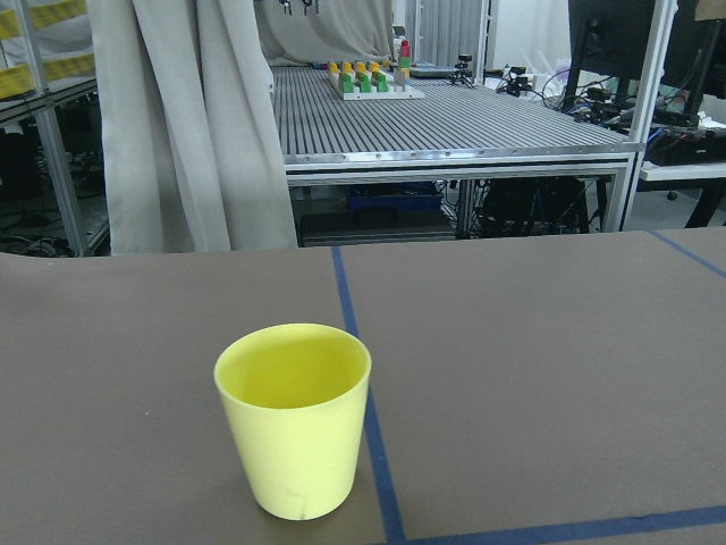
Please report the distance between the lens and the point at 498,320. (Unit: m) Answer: Approx. 0.476 metres.
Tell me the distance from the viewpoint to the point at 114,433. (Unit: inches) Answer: Approx. 13.6 inches.
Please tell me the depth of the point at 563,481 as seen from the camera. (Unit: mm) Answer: Approx. 309 millimetres.
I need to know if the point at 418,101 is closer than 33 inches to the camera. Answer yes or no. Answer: No.
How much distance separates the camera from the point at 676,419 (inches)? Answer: Approx. 14.1 inches.
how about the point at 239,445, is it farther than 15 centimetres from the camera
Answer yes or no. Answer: Yes.
